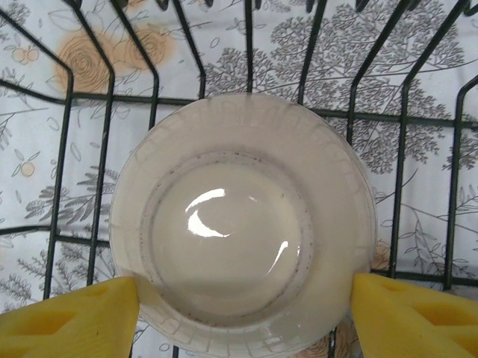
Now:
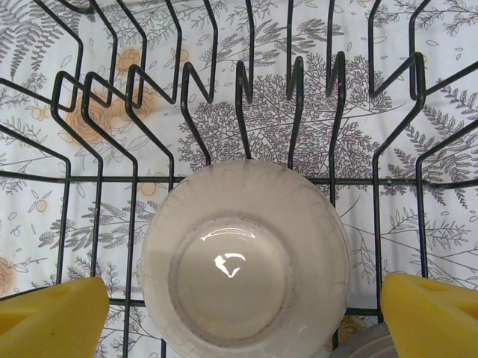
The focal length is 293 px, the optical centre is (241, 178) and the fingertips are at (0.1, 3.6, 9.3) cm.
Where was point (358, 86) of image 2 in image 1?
[423, 34]
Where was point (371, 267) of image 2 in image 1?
[427, 253]
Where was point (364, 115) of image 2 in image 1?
[429, 70]
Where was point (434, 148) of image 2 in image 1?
out of view
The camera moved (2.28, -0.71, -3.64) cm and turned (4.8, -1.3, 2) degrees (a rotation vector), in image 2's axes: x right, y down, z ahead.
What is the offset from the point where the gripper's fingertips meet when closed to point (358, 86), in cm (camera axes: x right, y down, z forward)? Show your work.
In image 1: (423, 34)
Lens distortion: small
Corrected for the turn = (423, 34) rotated by (-4.8, 1.3, -2) degrees = (421, 55)
Parallax in x = 421 - 358 = 63 px
Pixels from centre = 421 - 241 = 180 px
Depth = (focal length * move right - pixels from centre * move ahead) / parallax = (293 * 2.28 - 180 * (-3.64)) / 63 = (668.04 - (-655.2)) / 63 = 1323.24 / 63 = 21.0 cm
Right of the camera: about 8.5 cm
Down from the camera: about -6.7 cm
Offset = (right, down, depth) - fingertips = (8.5, -6.7, 21.0) - (0.1, 3.6, 9.3) = (8.4, -10.3, 11.7) cm
Would the fingertips close on that exact spot? no
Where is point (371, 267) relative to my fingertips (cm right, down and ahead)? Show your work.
In image 1: (427, 253)
Lens distortion: small
Corrected for the turn = (427, 253) rotated by (-4.8, 1.3, -2) degrees = (444, 274)
Parallax in x = 444 - 371 = 73 px
Pixels from centre = 444 - 241 = 203 px
Depth = (focal length * move right - pixels from centre * move ahead) / parallax = (293 * 2.28 - 203 * (-3.64)) / 73 = (668.04 - (-738.92)) / 73 = 1406.96 / 73 = 19.3 cm
Right of the camera = (x - centre x) * depth / focal length = (371 - 241) * 19.3 / 293 = 8.6 cm
Down from the camera = (y - centre y) * depth / focal length = (267 - 178) * 19.3 / 293 = 5.9 cm
Offset = (right, down, depth) - fingertips = (8.6, 5.9, 19.3) - (0.1, 3.6, 9.3) = (8.5, 2.3, 10.0) cm
Would the fingertips close on that exact spot? no
